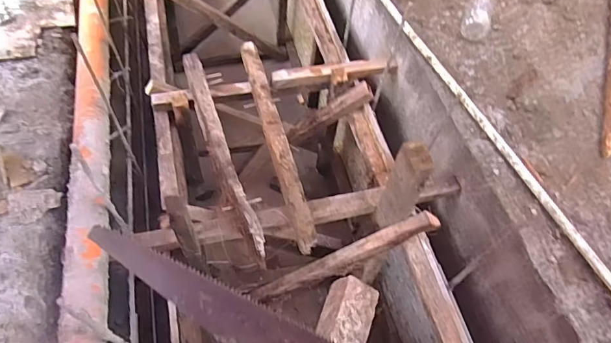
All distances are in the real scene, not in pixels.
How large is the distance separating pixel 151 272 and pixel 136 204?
0.94m

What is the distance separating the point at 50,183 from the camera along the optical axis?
1004mm

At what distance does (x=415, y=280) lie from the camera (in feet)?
3.34

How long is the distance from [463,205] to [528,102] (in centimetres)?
31.9

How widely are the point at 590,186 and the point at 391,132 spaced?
56.9cm

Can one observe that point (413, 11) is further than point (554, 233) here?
Yes

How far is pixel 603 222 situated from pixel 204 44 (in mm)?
1644

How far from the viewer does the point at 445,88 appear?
3.797 feet

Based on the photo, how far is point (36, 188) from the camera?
3.244ft

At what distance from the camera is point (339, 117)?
4.331 ft

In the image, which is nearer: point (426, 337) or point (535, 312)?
point (535, 312)

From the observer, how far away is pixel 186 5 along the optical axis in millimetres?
1614

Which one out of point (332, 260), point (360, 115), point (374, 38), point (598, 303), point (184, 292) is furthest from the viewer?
point (374, 38)

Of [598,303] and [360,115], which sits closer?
[598,303]

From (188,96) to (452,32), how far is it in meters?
0.79

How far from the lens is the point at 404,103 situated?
52.11 inches

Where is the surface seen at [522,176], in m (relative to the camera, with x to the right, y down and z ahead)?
(0.500, 0.011, 1.020)

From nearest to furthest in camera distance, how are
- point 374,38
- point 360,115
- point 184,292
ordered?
point 184,292 → point 360,115 → point 374,38

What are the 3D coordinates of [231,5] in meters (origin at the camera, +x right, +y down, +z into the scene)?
(-0.318, -0.706, 1.817)

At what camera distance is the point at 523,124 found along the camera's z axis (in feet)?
3.65

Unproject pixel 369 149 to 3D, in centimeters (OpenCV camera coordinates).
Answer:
(17.9, -6.2, 122.9)

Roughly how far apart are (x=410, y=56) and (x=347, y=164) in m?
0.45

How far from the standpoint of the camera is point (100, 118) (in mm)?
1088
